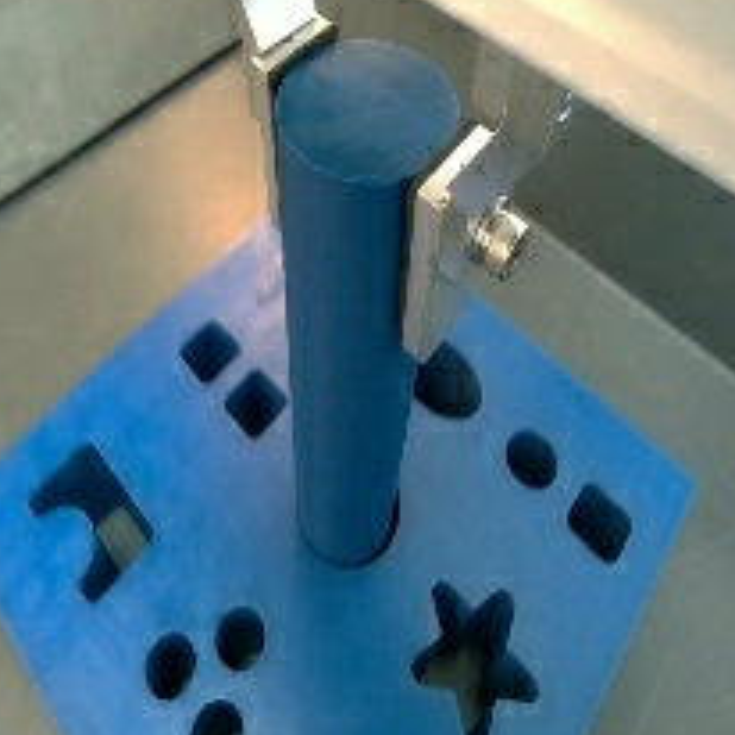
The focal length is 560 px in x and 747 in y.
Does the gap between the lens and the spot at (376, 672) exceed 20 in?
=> no
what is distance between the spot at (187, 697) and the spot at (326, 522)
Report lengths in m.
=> 0.072 m
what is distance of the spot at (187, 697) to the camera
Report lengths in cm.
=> 19.4 cm
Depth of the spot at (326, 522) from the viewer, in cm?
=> 18.4 cm
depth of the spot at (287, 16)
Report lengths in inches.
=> 4.7 in
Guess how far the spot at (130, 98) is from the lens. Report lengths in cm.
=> 41.3 cm
